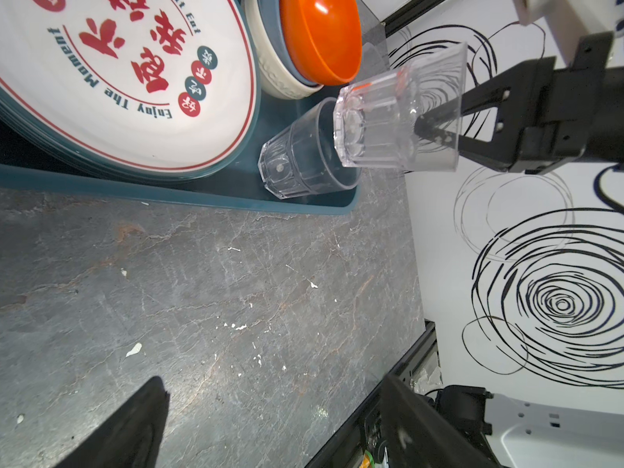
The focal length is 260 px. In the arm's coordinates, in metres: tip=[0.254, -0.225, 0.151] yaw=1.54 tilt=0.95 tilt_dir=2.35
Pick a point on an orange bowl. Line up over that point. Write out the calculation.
Orange bowl: at (320, 23)
Where the gripper would land: (136, 335)
Error right in the image ≈ 0.129 m
Error up in the image ≈ 0.286 m
Image right, in the arm's axes = (cos(yaw), sin(yaw)) = (cos(1.54), sin(1.54)) = (0.031, 1.000)
Image up, in the arm's axes = (-sin(yaw), cos(yaw)) = (-1.000, 0.031)
Move = error right × image right + error up × image up = 0.129 × (0.031, 1.000) + 0.286 × (-1.000, 0.031) = (-0.282, 0.138) m
Target = tip + move = (0.254, -0.225) + (-0.282, 0.138) = (-0.028, -0.087) m
Length of the move = √((-0.282)² + 0.138²) = 0.314 m
Lined up before the move (within 0.02 m)? 0.314 ≥ 0.02, so no
